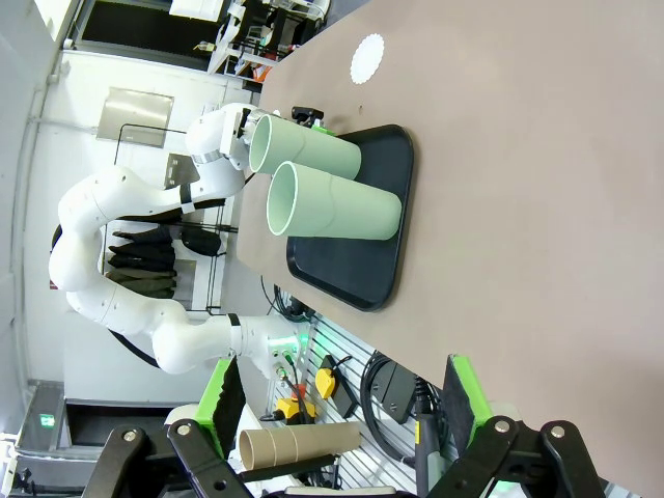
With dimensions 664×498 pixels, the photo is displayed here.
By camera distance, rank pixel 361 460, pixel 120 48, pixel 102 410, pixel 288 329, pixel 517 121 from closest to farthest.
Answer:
1. pixel 517 121
2. pixel 361 460
3. pixel 288 329
4. pixel 120 48
5. pixel 102 410

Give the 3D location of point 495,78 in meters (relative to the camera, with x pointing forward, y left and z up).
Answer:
(0.360, -0.181, 0.201)

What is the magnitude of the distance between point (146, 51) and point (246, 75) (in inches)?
58.45

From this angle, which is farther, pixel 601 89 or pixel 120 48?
pixel 120 48

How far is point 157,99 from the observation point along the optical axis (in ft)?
12.025

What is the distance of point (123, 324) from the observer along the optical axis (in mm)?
777

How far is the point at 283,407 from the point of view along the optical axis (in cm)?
91.2

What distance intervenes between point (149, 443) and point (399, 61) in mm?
566

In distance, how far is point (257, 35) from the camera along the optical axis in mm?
2811

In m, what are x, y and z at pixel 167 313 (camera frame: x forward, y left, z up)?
(0.850, 0.402, -0.134)

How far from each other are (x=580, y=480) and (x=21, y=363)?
16.846 ft

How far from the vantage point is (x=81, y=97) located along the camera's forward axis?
3.298 metres

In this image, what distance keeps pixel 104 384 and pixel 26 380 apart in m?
1.110

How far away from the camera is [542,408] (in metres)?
0.288

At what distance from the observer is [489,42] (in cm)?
36.4

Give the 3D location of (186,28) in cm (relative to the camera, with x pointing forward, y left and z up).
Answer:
(373.6, 178.5, 279.9)

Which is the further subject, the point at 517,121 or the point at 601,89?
the point at 517,121

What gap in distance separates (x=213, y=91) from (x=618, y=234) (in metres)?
4.447

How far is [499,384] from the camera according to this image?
33.4cm

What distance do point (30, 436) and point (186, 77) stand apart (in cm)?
457.0

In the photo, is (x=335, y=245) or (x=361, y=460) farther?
(x=361, y=460)

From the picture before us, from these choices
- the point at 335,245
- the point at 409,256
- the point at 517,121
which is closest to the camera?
the point at 517,121

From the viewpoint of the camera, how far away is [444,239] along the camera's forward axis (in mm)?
420
